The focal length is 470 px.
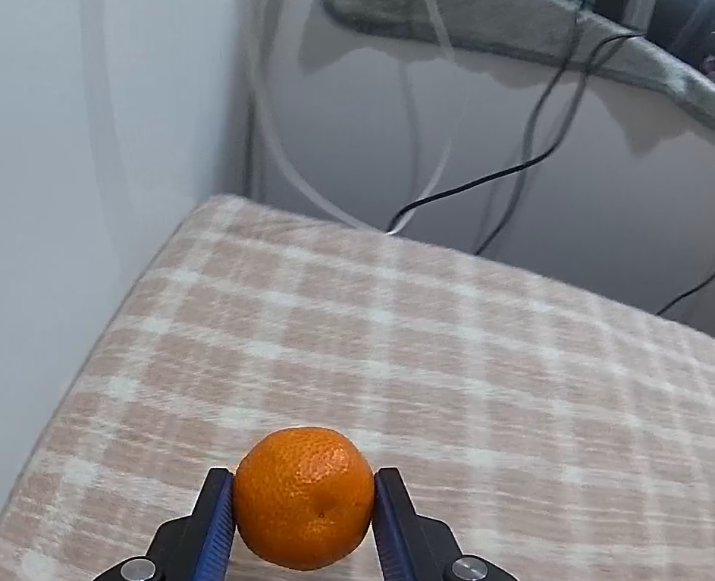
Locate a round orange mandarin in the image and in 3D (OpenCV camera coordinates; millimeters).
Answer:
(304, 497), at (-12, 47, 99)

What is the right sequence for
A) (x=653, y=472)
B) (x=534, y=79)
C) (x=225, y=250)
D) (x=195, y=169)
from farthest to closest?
(x=534, y=79) → (x=195, y=169) → (x=225, y=250) → (x=653, y=472)

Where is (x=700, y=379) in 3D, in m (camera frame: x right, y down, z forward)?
(0.257, 0.052, 0.272)

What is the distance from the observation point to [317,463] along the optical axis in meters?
0.104

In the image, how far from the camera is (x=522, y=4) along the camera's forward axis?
0.323 meters

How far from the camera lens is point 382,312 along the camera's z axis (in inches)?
9.46

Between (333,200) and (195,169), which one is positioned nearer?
(195,169)

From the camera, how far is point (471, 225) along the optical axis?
0.463 m

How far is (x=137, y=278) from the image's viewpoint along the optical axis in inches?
8.67

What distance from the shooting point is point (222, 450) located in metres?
0.158

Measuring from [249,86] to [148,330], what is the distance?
270mm

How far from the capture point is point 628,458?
198 mm

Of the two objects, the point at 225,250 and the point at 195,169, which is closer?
the point at 225,250

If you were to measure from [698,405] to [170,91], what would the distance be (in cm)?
37.2

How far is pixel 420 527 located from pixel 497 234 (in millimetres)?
413

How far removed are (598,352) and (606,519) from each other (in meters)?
0.116

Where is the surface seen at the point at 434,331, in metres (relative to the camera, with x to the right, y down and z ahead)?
(0.040, 0.021, 0.238)

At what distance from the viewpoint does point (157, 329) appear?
197 mm
